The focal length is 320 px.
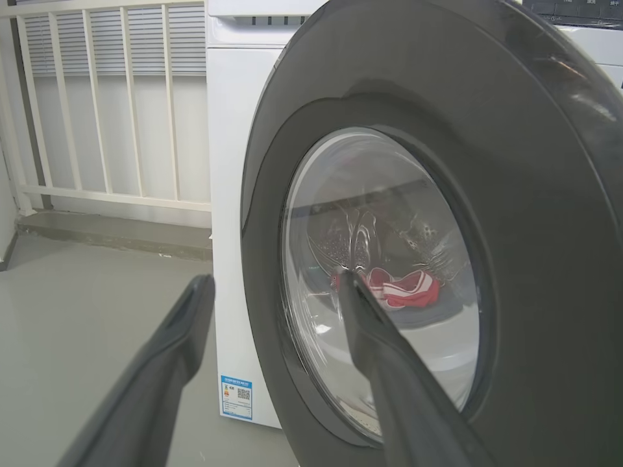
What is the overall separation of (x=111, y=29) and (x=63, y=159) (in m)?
0.681

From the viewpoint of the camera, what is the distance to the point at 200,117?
1386mm

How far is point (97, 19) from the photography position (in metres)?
1.253

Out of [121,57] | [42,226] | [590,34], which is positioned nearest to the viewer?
[590,34]

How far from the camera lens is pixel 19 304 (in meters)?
1.057

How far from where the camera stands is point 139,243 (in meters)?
1.529

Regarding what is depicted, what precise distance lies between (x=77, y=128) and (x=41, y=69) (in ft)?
0.954

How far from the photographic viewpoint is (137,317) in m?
1.038

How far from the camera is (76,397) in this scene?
707mm

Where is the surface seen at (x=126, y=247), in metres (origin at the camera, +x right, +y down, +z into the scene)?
(-0.948, 0.072, 1.545)

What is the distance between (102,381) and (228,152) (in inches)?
28.11

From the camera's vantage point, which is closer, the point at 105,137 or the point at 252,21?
the point at 252,21

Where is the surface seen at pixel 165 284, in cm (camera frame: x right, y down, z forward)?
(-61.0, 21.4, 126.9)

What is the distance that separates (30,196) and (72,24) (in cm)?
95.9

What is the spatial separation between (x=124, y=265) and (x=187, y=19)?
3.560ft

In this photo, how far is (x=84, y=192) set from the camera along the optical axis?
5.039 ft

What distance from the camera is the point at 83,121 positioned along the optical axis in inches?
55.77

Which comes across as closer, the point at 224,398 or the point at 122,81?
the point at 224,398

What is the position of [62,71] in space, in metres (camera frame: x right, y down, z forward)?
(-1.116, -0.736, 1.333)

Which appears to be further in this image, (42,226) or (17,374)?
(42,226)

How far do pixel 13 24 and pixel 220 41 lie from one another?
163.4 cm

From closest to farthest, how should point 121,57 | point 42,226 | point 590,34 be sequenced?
point 590,34 < point 121,57 < point 42,226

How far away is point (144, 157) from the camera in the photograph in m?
1.478
